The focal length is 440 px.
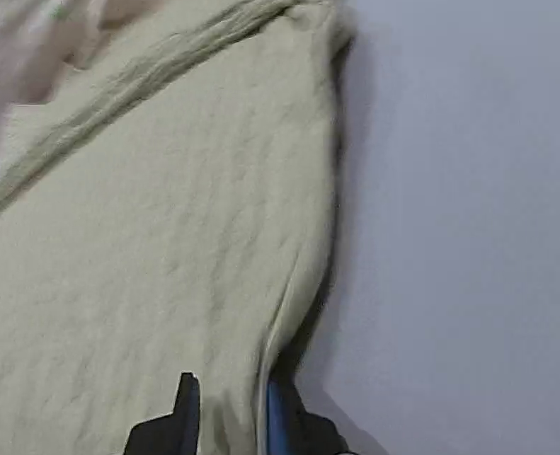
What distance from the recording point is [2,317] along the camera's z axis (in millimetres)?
235

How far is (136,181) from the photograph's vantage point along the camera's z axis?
0.21m

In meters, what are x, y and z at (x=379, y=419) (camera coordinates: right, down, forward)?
(0.024, 0.042, 0.090)

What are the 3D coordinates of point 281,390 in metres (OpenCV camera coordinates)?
(0.001, 0.039, 0.100)

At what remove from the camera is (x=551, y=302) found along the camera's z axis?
80 mm

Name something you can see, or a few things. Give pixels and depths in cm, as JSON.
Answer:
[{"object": "sheet", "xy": [550, 171], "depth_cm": 9.4}, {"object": "sweater", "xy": [147, 257], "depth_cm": 17.5}]

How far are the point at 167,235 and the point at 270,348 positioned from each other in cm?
8.1

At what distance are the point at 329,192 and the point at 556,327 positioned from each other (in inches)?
3.03

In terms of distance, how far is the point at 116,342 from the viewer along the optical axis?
15.8cm

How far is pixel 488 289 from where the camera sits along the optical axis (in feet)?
0.30

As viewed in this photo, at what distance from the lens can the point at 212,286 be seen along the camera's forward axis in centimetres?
14.4

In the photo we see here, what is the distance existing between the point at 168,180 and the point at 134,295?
2.28 inches

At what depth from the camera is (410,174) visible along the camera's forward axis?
119 mm

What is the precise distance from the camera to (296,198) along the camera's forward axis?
14.0 centimetres

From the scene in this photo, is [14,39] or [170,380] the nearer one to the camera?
[170,380]

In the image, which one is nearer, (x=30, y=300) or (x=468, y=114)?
(x=468, y=114)

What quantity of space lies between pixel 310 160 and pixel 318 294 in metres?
0.05

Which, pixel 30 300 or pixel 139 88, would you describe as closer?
pixel 30 300
